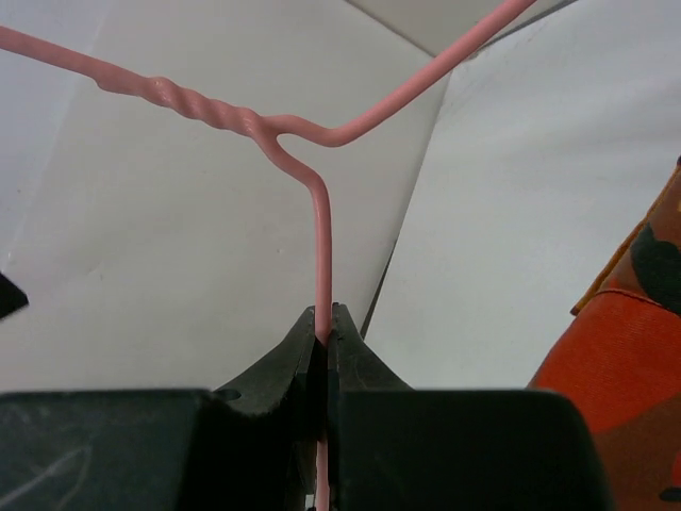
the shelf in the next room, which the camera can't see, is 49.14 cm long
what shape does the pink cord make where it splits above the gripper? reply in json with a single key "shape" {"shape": "y-shaped"}
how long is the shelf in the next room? 49.14 cm
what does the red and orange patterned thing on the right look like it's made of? fabric
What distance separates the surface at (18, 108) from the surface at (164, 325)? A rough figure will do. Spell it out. thirty-eight centimetres
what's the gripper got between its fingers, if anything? a pink cord
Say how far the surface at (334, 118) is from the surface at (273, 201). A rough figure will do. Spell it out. nineteen centimetres
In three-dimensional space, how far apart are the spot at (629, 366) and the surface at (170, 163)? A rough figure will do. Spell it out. sixty-eight centimetres
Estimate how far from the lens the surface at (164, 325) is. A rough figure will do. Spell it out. seventy centimetres
